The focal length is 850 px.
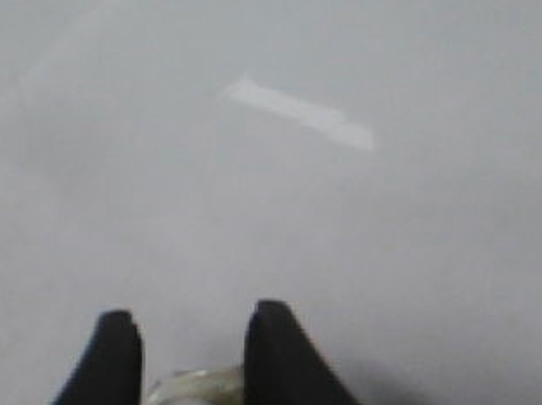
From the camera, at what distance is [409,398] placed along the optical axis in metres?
0.189

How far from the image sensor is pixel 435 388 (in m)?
0.188

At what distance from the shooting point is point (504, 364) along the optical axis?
0.183 metres

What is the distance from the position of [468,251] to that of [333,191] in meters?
0.031

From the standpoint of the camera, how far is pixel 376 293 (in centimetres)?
19.2

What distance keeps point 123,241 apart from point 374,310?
0.213ft

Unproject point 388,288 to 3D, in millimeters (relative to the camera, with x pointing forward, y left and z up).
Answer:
(192, -26, -19)

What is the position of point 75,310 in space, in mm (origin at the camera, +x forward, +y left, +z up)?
(218, 51, -28)

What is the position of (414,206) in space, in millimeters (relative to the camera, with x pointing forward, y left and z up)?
(190, -31, -1)

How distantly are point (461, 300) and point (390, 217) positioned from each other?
2.3 centimetres

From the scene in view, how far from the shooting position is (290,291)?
0.197 metres

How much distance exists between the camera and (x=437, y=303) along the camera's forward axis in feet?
0.618

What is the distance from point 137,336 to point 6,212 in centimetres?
13.9

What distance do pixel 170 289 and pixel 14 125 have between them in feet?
0.235

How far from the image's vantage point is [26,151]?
233 mm

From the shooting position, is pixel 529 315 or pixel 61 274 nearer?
pixel 529 315

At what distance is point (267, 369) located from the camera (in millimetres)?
97

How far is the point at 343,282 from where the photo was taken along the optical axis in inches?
7.63

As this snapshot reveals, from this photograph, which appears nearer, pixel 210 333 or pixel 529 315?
pixel 529 315

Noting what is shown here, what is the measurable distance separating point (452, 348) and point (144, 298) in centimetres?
7.3
